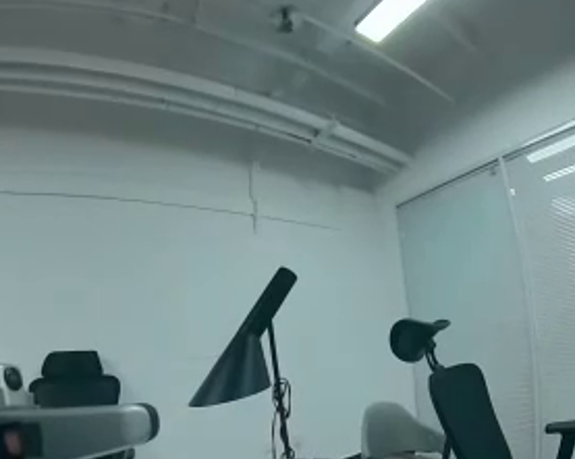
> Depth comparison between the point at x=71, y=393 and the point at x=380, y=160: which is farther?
I'd go with the point at x=380, y=160.
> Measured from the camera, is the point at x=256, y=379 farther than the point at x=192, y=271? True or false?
False
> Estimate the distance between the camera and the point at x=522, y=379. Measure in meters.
Looks like 1.65 metres.
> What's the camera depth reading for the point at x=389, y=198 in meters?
3.13 metres.
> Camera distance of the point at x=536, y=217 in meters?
I'd say 1.83 metres.
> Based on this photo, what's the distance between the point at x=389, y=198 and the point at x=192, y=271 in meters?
It comes to 2.05 metres.
